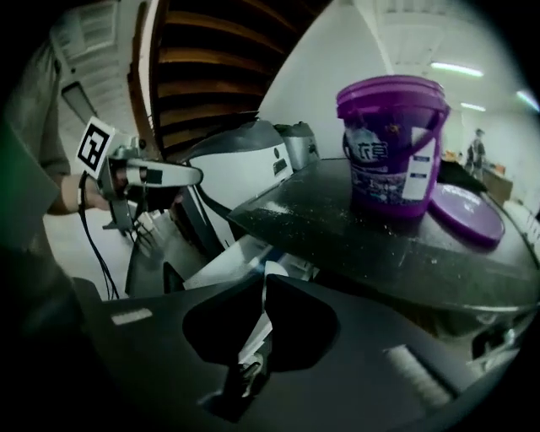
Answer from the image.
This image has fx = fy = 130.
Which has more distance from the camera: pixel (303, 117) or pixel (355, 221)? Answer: pixel (303, 117)
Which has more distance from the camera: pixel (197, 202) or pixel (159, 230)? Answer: pixel (159, 230)
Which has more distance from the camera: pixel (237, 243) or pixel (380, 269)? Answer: pixel (237, 243)
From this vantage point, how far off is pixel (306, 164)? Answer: approximately 102.0 cm
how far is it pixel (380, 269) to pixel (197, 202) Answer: approximately 68.2 cm
